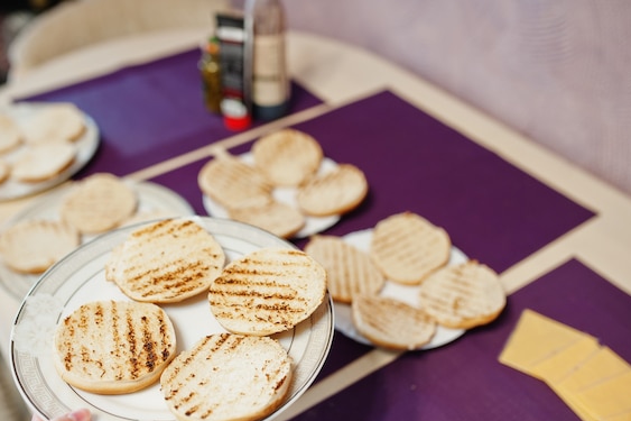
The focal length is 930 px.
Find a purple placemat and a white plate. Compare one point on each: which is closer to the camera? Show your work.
Purple placemat: at (441, 182), depth ≈ 111.9 cm
White plate: at (189, 327), depth ≈ 77.9 cm
Compare the depths: 77.9 < 111.9
Closer to the camera: white plate
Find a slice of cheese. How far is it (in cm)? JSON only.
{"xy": [536, 340], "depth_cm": 90.5}
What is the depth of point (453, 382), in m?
0.87
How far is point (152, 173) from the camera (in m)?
1.16
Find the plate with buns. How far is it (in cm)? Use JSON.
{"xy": [174, 344], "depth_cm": 74.9}
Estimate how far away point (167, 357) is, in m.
0.74
